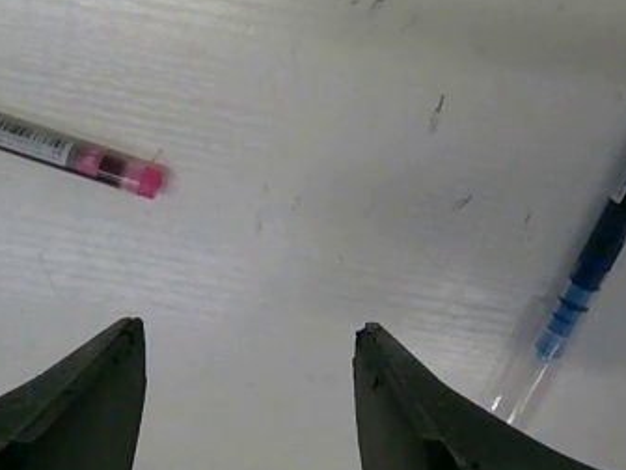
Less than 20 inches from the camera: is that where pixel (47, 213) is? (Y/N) Y
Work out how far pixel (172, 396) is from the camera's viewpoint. about 10.3 inches
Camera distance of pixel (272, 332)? about 9.8 inches
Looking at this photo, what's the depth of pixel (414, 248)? about 9.1 inches
